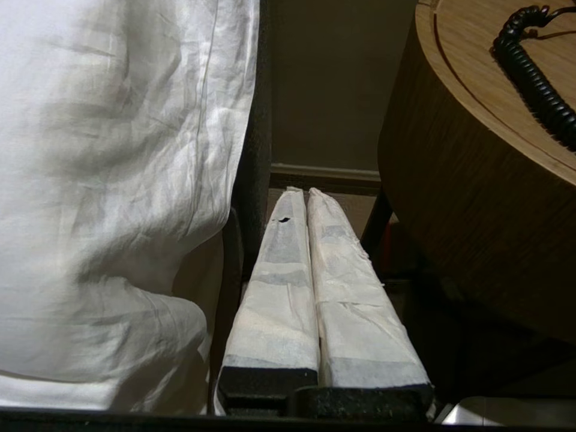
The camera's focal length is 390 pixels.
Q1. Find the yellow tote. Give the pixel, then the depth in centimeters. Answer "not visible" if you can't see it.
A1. not visible

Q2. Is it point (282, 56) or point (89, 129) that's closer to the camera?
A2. point (89, 129)

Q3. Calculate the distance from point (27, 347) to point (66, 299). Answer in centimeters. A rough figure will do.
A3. 3 centimetres

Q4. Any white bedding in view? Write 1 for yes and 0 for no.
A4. 1

